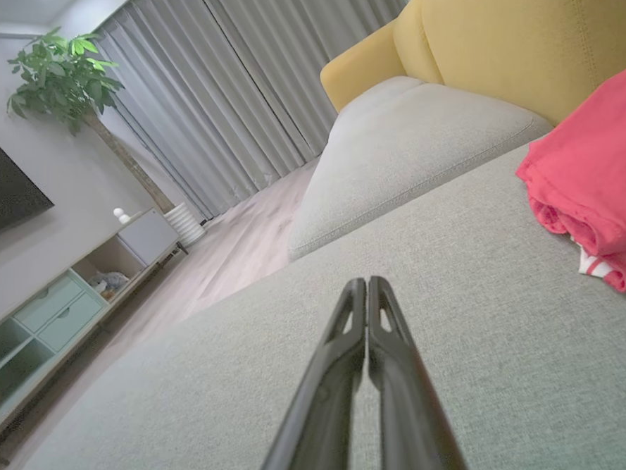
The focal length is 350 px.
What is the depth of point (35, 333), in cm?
173.0
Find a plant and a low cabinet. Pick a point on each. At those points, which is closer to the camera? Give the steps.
Plant: pixel (71, 72), depth ≈ 258.3 cm
Low cabinet: pixel (39, 311), depth ≈ 178.6 cm
Depths: 178.6 < 258.3
Answer: low cabinet
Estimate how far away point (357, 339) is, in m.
0.08
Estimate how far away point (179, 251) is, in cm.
330.4
